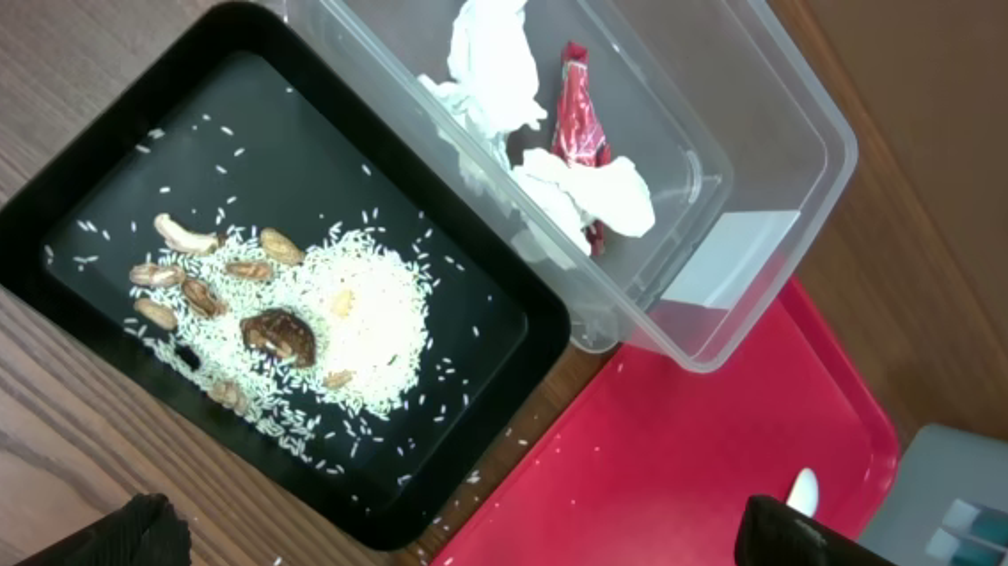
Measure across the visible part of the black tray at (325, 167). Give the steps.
Actual size ≈ 27.2 cm
Edges: (101, 115), (472, 461)
Size in the image = √((472 − 101)² + (461 − 115)²) = 507 px
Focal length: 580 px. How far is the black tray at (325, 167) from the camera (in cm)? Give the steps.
Depth = focal length × actual size / size in the image = 580 × 27.2 / 507 = 31.1 cm
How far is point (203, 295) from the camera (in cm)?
31.9
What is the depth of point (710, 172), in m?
0.428
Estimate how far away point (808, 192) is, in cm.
35.1
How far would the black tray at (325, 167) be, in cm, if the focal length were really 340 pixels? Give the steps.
Depth = focal length × actual size / size in the image = 340 × 27.2 / 507 = 18.2 cm
